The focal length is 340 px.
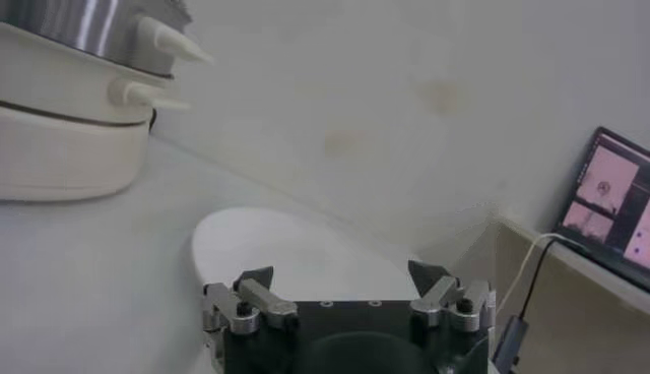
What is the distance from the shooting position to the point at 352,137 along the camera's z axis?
687 millimetres

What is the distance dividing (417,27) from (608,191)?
541mm

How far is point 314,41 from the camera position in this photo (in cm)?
64.1

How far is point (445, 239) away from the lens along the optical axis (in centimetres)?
75.0

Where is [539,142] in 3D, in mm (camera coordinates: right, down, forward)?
(455, -108, 712)

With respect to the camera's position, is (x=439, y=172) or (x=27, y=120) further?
(x=439, y=172)

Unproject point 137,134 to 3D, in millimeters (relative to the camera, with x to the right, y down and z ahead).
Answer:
(-216, -66, 377)

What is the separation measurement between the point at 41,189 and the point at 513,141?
0.779 meters

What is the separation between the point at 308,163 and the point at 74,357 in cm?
53.2

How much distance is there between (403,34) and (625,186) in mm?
583

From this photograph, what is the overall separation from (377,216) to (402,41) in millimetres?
359

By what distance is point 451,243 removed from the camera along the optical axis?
2.471ft

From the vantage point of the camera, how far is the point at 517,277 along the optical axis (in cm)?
66.3

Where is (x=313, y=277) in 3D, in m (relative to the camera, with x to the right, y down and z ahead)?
(-0.018, 0.104, 0.412)

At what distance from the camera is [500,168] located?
71.9cm

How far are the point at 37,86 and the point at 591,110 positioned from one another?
0.910 metres

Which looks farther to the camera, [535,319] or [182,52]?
[535,319]

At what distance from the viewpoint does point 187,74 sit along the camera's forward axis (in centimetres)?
64.2

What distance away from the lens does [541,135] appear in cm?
70.8

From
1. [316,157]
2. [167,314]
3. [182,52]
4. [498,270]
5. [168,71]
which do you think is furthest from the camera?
[498,270]

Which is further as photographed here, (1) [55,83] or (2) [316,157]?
(2) [316,157]

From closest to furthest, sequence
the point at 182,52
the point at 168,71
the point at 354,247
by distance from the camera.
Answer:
the point at 182,52, the point at 168,71, the point at 354,247

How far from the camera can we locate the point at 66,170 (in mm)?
307
